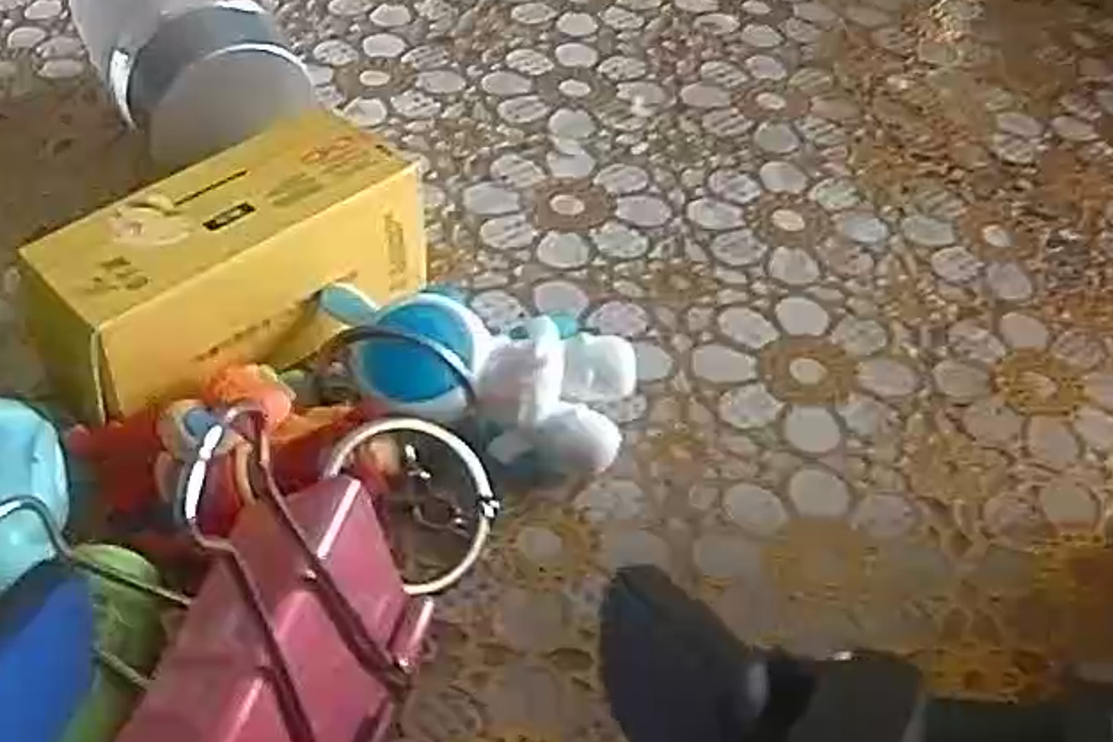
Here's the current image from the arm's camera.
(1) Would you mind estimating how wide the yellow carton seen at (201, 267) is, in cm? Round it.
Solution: about 4 centimeters
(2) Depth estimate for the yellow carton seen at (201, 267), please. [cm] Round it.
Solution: about 23 centimeters
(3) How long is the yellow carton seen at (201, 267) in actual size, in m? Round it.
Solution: about 0.08 meters
